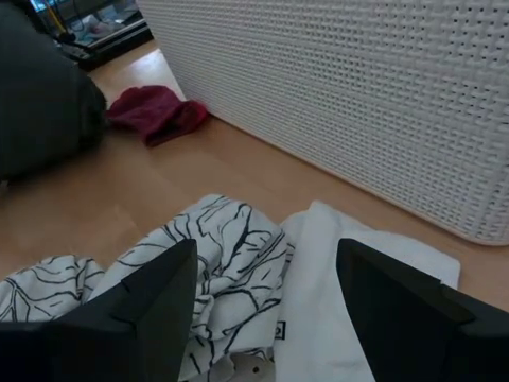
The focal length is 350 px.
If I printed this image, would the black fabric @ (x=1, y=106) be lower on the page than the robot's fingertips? No.
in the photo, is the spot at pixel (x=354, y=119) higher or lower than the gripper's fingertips Higher.
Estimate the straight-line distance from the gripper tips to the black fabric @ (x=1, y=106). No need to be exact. 30 centimeters.
